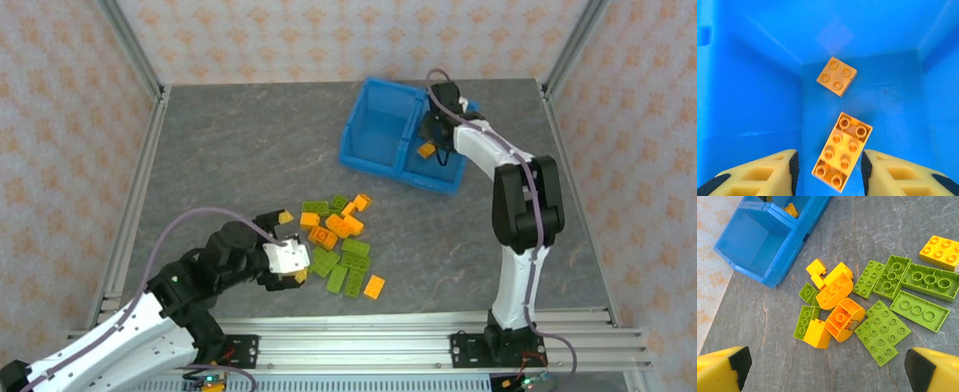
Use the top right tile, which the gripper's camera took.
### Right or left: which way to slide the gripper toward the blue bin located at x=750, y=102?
Should be left.

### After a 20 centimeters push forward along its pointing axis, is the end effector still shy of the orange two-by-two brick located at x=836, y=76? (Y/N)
N

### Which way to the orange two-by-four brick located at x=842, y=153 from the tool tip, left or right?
It's right for the orange two-by-four brick located at x=842, y=153.

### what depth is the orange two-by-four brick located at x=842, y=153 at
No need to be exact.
14 centimeters.

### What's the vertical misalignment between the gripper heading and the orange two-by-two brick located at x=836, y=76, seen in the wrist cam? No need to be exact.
Shift 2 centimeters up to line up.

